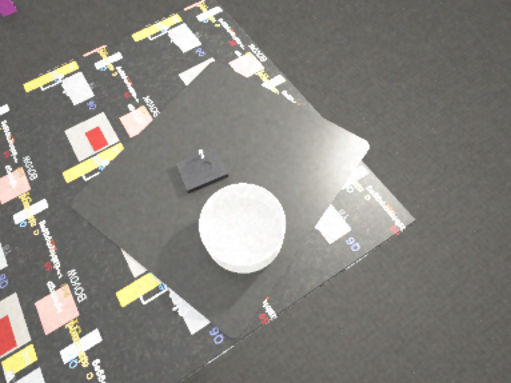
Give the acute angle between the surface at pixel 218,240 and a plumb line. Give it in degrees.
roughly 90 degrees

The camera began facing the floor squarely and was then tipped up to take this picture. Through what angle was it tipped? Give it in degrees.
roughly 25 degrees

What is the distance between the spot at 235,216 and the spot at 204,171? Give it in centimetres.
roughly 10.8 centimeters

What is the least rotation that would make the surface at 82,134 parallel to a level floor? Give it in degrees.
roughly 0 degrees

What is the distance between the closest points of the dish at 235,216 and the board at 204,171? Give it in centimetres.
roughly 4.6 centimeters

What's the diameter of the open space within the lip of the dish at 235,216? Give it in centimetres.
roughly 13.7 centimeters

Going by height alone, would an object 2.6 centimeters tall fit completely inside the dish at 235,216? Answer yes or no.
yes

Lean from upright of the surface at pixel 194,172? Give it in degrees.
roughly 89 degrees

